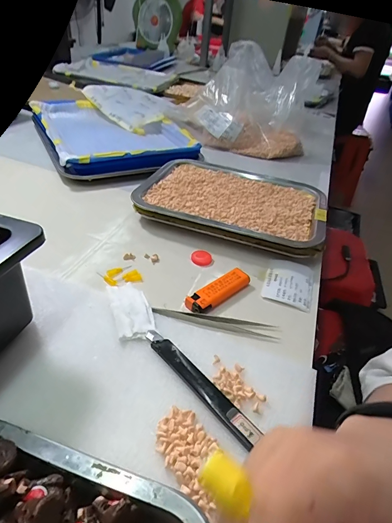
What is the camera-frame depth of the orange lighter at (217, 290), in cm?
34.9
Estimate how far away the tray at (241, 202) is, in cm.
49.1
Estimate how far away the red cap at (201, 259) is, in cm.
39.9
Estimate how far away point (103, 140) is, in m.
0.627
